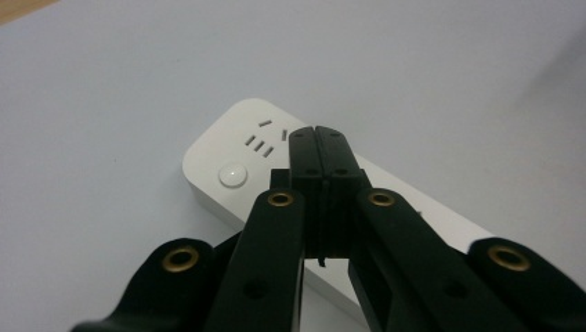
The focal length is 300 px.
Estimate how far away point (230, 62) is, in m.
0.242
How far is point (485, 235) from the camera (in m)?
0.148
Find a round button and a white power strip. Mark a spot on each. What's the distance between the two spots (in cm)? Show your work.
Round button: pixel (232, 172), depth ≈ 16.0 cm
White power strip: pixel (238, 150), depth ≈ 16.8 cm
Difference in the image plane ≈ 1.2 cm
Depth difference = 16.8 - 16.0 = 0.8 cm
Distance = √(difference in the image plane² + depth difference²) = √(1.2² + 0.8²) = 1.4 cm
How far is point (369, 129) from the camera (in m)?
0.213
